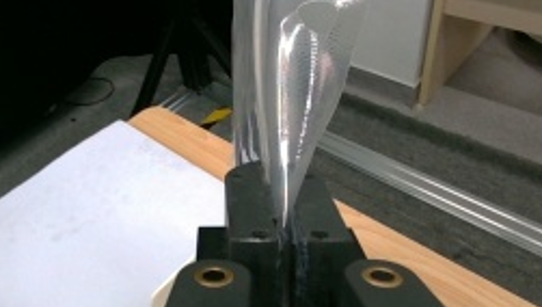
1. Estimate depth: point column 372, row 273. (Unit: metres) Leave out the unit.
0.074
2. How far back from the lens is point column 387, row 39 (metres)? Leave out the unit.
1.498
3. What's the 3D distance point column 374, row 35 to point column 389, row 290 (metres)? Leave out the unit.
1.530
